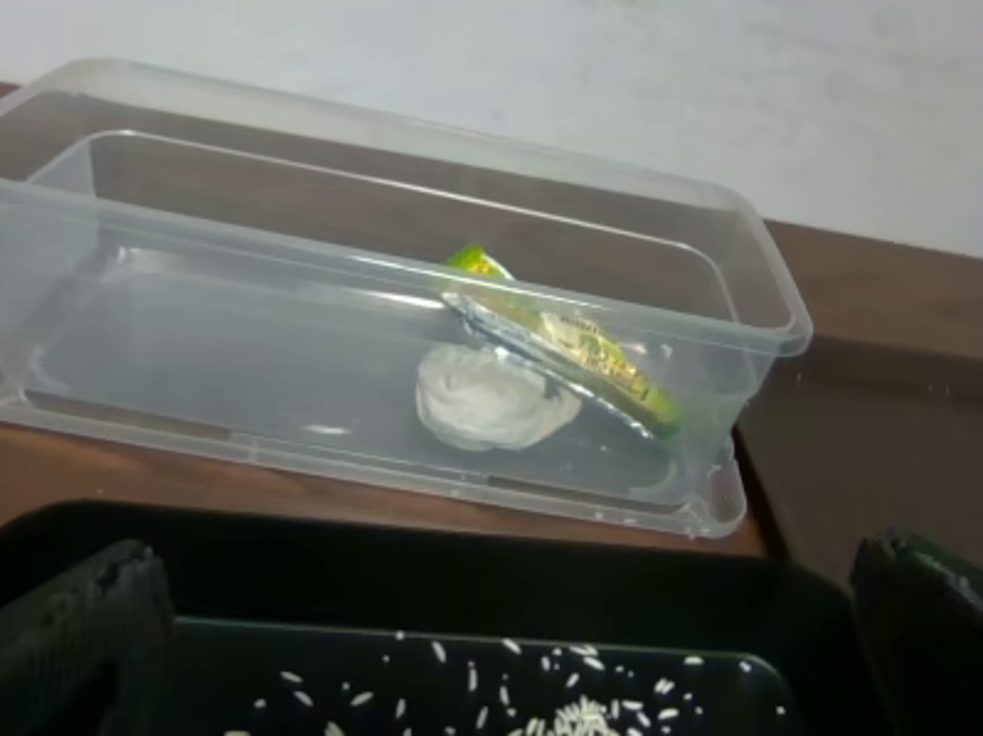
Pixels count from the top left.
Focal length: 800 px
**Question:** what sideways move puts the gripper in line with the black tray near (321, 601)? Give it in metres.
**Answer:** 0.059 left

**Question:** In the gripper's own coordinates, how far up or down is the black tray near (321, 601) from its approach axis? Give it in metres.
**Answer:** 0.130 down

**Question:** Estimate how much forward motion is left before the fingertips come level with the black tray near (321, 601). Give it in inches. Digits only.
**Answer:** 4.6

